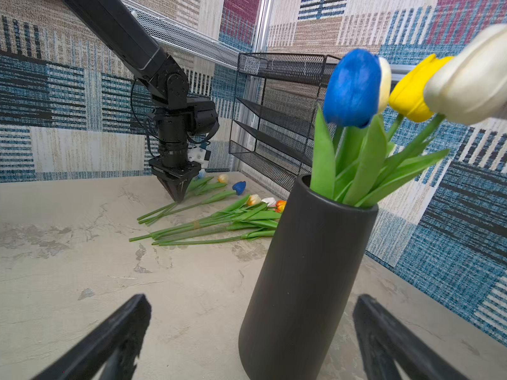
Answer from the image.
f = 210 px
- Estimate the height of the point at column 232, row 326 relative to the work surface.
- ~0.0 cm.
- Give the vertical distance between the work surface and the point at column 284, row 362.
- ~5.9 cm.
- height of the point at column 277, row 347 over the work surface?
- ~7.0 cm.
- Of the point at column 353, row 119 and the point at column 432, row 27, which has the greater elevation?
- The point at column 432, row 27.
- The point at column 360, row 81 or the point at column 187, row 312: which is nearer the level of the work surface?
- The point at column 187, row 312.
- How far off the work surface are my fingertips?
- ~18.8 cm.
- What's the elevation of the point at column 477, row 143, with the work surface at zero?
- ~28.3 cm.
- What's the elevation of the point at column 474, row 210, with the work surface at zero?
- ~17.4 cm.
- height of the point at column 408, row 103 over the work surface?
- ~28.9 cm.
